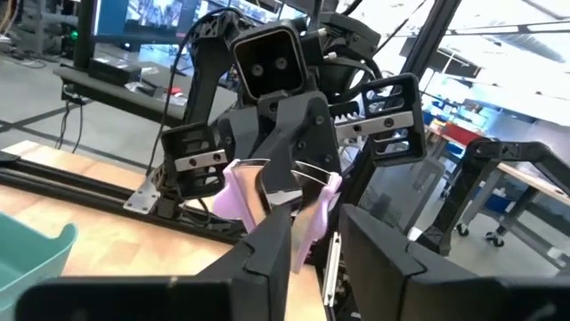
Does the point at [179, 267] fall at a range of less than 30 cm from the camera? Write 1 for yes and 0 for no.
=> 0
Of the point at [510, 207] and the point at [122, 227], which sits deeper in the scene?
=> The point at [510, 207].
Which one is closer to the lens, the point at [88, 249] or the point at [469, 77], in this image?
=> The point at [88, 249].
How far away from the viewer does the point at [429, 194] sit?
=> Around 186.4 cm.
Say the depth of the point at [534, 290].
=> Around 3.5 cm.
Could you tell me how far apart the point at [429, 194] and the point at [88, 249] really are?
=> Around 186.7 cm.
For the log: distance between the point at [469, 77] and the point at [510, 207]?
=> Around 213.3 cm.
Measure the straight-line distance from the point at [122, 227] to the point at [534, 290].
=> Around 65.2 cm.
